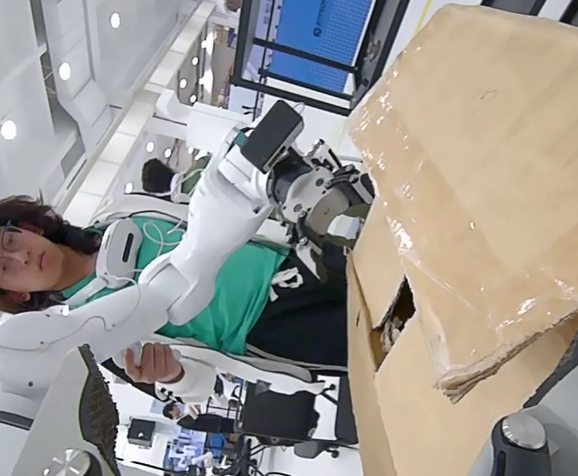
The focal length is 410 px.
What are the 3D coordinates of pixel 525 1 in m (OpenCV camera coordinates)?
(0.602, -0.612, 1.074)

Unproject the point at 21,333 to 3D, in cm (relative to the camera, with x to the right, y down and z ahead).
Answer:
(-32.9, 11.8, 51.9)

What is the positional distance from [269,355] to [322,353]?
105 mm

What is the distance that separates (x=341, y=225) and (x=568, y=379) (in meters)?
0.411

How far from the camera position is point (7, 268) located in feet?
2.717

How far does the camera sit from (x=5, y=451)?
38.9 cm

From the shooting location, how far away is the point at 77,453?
3.13 inches

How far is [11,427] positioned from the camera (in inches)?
16.45

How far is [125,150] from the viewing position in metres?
5.204

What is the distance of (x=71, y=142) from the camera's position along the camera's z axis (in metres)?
5.054

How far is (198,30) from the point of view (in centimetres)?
597.9

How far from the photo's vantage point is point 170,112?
17.211ft

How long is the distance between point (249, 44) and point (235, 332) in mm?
854

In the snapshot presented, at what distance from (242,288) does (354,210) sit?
39.0 cm

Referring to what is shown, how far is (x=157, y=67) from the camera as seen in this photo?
5787mm

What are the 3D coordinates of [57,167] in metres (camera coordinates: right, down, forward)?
(-2.553, -0.733, 4.943)
